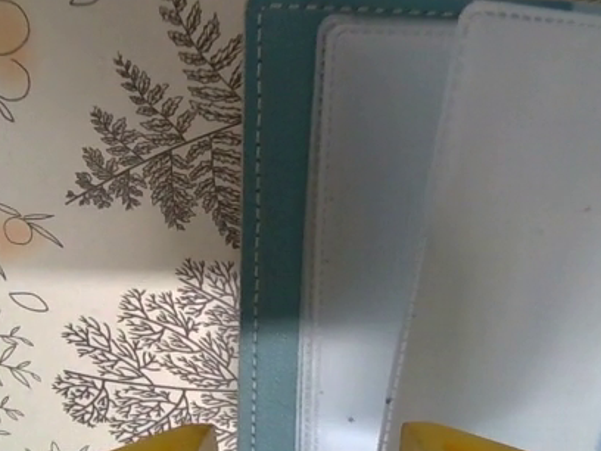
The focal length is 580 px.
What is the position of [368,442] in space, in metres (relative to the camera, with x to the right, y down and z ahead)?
(0.016, 0.050, 0.130)

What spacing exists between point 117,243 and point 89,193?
13 mm

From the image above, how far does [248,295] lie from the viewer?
118 millimetres

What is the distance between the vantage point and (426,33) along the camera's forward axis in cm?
10.0

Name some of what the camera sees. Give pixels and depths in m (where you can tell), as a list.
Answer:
- clear sleeve (529,254)
- card holder (271,210): 0.111 m

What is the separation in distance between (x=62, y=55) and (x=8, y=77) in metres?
0.013

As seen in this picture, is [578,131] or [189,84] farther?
[189,84]

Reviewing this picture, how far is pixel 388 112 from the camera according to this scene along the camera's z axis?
10.3cm

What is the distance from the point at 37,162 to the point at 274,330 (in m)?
0.063

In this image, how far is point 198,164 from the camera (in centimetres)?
12.2

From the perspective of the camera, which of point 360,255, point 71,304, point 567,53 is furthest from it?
point 71,304

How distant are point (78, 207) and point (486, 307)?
0.287ft

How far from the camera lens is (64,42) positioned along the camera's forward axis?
0.378 feet

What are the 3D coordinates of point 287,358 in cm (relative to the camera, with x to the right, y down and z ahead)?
(-0.3, 2.9, 12.2)

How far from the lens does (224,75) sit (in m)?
0.115

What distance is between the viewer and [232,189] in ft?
0.403

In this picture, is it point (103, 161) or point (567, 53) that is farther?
point (103, 161)

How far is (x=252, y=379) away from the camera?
124mm
